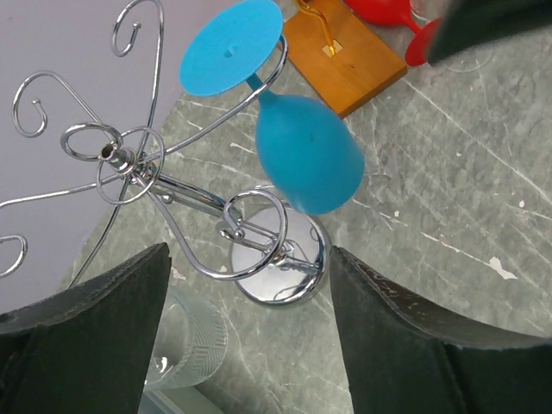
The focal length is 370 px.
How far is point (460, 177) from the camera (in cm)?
47.7
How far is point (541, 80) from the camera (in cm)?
47.6
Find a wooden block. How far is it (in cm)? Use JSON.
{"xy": [348, 77], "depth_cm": 55.7}
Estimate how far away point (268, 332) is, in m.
0.506
